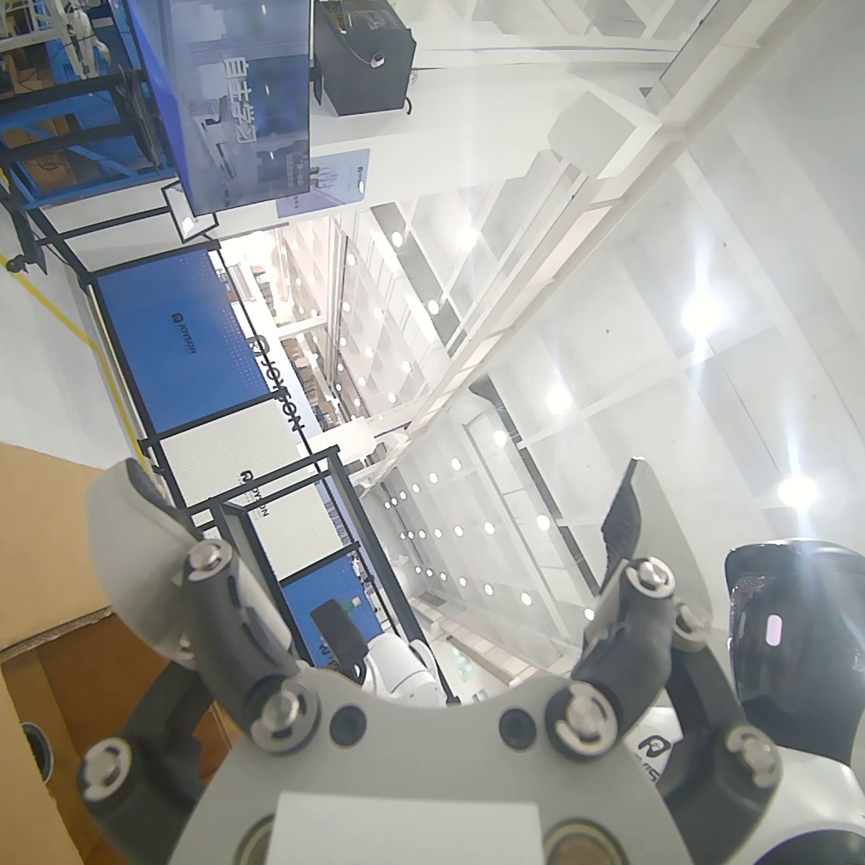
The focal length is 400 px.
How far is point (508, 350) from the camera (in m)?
6.217
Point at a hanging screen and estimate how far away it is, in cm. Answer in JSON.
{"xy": [233, 101], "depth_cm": 205.1}
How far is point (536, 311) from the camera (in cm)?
572.0
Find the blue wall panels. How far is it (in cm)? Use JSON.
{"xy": [175, 350], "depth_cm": 300.8}
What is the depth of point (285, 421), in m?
3.198
